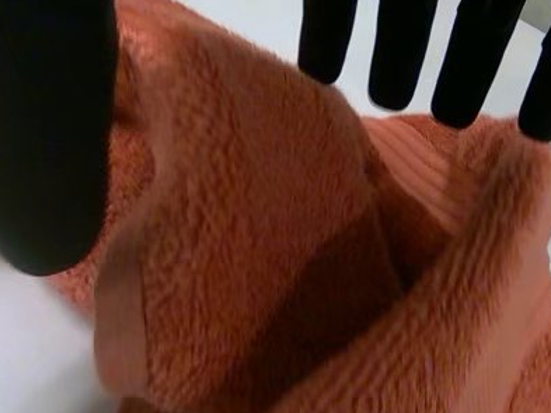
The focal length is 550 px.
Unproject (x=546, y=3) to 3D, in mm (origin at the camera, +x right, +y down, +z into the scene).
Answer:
(299, -225, 597)

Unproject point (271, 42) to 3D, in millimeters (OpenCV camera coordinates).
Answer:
(-2, -103, 353)

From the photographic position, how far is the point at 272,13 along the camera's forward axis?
1.270ft

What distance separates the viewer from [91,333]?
0.178 m

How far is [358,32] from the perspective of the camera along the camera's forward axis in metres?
0.409

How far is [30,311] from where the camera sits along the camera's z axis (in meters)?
0.177

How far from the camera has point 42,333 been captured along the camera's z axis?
0.173 m

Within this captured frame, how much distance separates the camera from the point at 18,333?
0.171 meters

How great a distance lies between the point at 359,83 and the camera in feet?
1.154

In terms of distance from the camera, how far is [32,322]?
174 millimetres

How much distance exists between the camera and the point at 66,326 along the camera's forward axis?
0.177 meters
